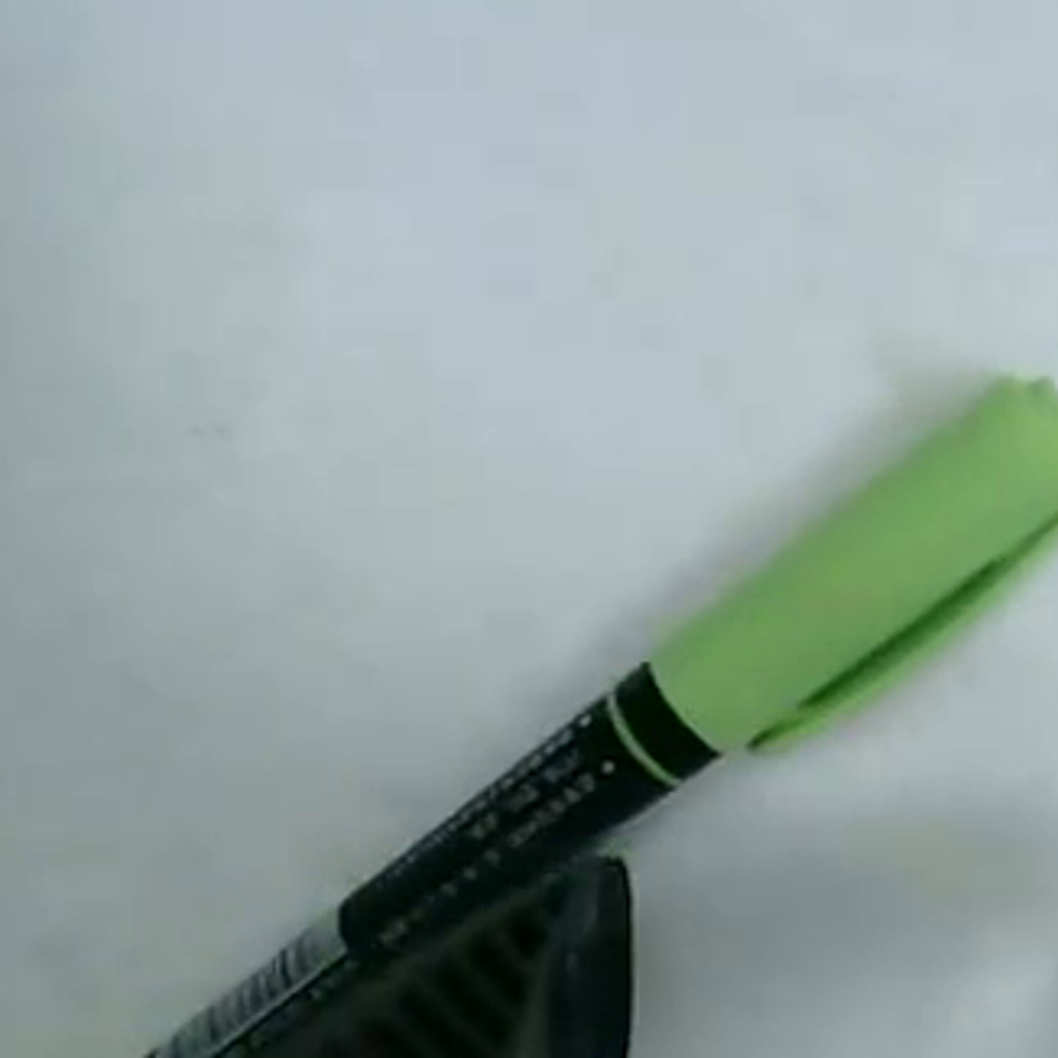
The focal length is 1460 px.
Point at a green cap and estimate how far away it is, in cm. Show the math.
Pixel: (939, 533)
Endpoints: (836, 511), (940, 644)
Size in the image = √((940 - 836)² + (644 - 511)²) = 169 px
Actual size ≈ 1.6 cm
Distance = focal length × actual size / size in the image = 1460 × 1.6 / 169 = 13.8 cm
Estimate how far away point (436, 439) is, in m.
0.13
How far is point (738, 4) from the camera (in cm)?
11.9
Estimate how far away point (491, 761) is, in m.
0.14
